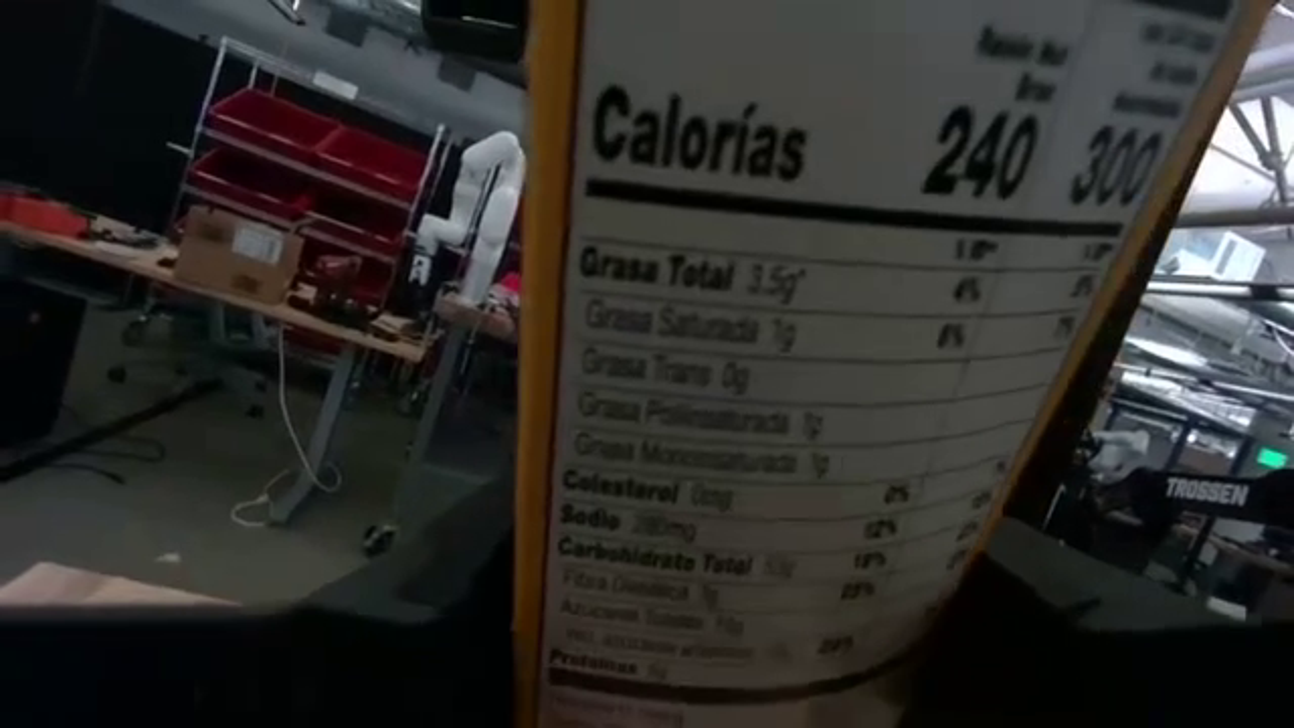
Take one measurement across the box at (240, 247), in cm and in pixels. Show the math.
True span ≈ 24.1 cm
Edges: (229, 291), (248, 220)
Span in pixels = √((248 − 229)² + (291 − 220)²) = 73 px
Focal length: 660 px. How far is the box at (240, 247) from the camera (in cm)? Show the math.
Depth = focal length × true span ÷ span in pixels = 660 × 24.1 ÷ 73 = 217.9 cm
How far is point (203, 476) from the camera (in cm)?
251.1
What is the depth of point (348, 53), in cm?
401.2
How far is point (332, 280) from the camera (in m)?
2.398
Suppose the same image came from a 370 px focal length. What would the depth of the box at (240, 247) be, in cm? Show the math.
Depth = focal length × true span ÷ span in pixels = 370 × 24.1 ÷ 73 = 122.2 cm
